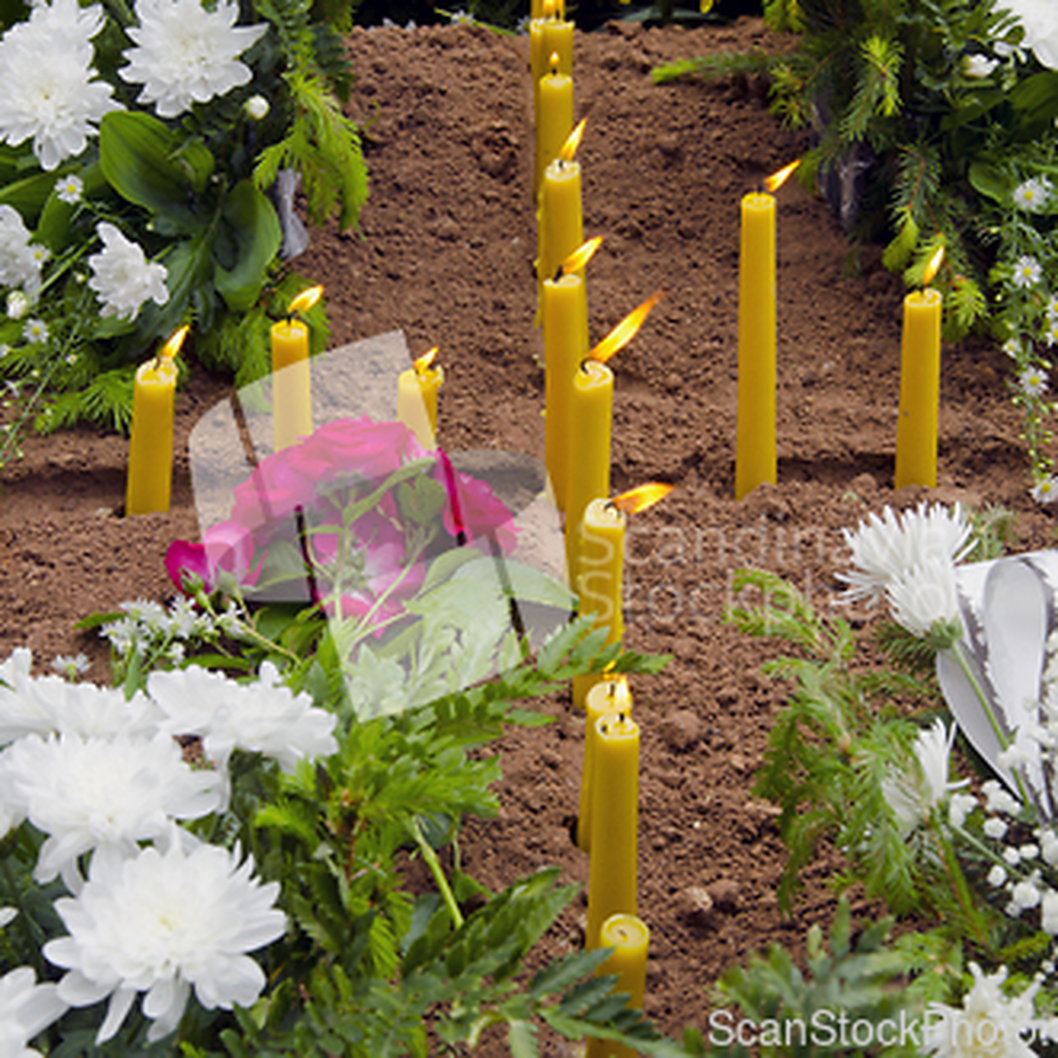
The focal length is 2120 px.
width of the white chrysanthemum flower at pixel x=164, y=934 in scene: 3.4 in.
distance from camera to the white chrysanthemum flower at pixel x=164, y=934: 29.9 in.
